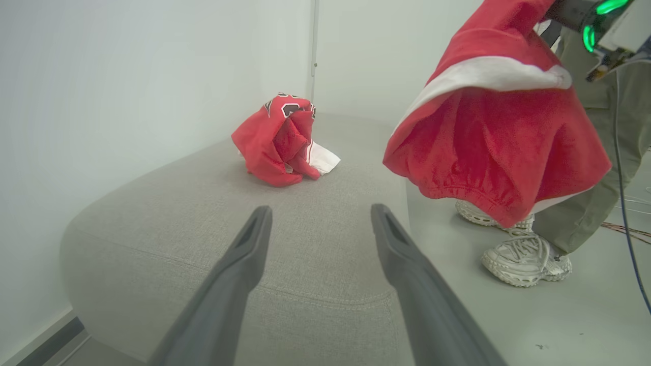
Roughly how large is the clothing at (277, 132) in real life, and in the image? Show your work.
Real size ≈ 14.0 cm
Endpoints: (263, 105), (302, 178)
Size in pixels = √((302 - 263)² + (178 - 105)²) = 83 px
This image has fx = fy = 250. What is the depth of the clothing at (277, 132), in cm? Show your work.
Distance = focal length · real size / size in pixels = 250 · 14.0 / 83 = 42.2 cm
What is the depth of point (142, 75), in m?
0.560
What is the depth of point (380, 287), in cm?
29.5
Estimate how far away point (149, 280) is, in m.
0.313
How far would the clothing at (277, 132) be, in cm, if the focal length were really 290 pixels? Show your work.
Distance = focal length · real size / size in pixels = 290 · 14.0 / 83 = 48.9 cm
